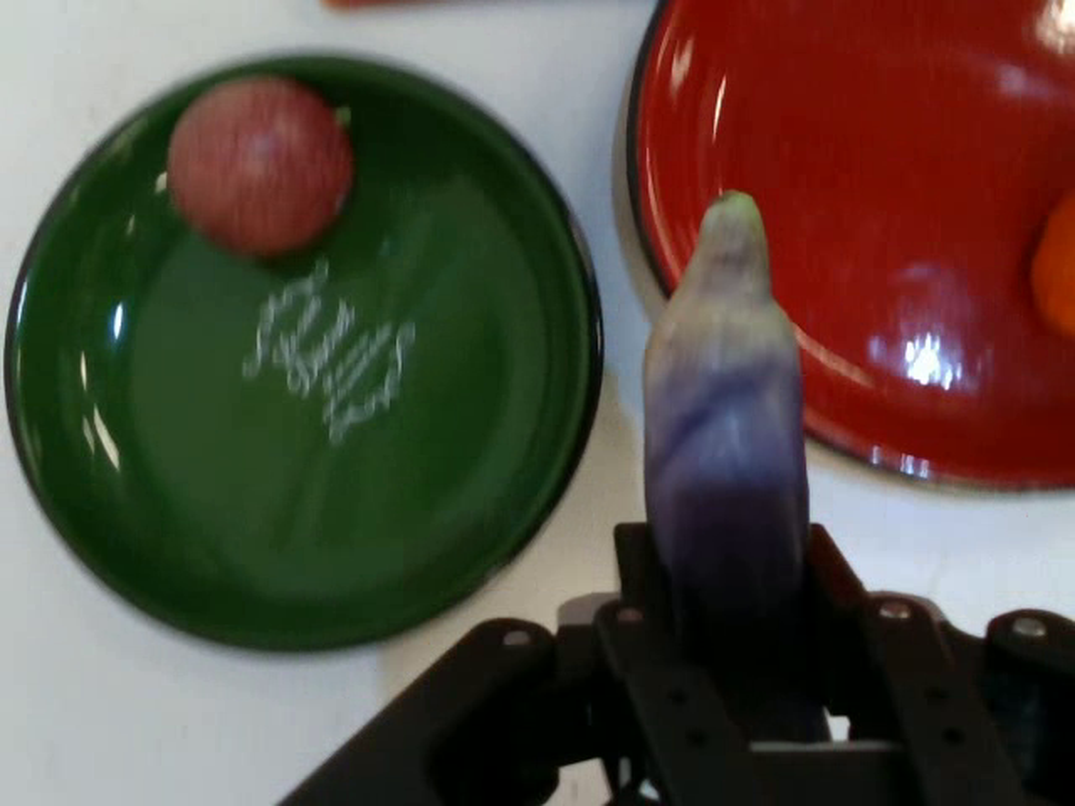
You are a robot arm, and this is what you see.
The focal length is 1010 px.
> Two boxes are each made to snugly fit one item, the green plate at (296, 449) or the reddish fruit at (259, 151). Which box is made for the green plate at (296, 449), the smaller box or the bigger box?
the bigger box
> Splitting the photo down the middle, which half would be safe to throw away if the part of the red plate at (897, 135) is needed, right or left?
left
